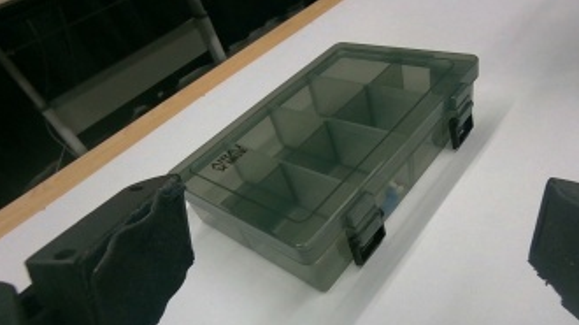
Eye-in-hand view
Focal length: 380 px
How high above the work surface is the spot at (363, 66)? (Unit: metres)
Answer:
Its height is 0.038 meters.
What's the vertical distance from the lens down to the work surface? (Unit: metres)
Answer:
The camera is at 0.184 meters.
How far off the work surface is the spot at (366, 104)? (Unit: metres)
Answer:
Its height is 0.031 meters.
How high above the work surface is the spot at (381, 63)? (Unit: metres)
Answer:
It's 0.041 meters up.
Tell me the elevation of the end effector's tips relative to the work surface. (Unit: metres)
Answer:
The drop is 0.112 meters.
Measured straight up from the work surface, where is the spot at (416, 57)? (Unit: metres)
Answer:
Its height is 0.047 meters.
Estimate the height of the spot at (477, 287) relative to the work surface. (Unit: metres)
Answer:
Its height is 0.000 meters.
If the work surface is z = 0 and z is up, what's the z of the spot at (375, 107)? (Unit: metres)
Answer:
It's 0.027 meters up.
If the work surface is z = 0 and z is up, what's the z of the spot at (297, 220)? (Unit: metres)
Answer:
It's 0.047 meters up.
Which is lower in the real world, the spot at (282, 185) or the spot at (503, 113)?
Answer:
It's the spot at (503, 113).
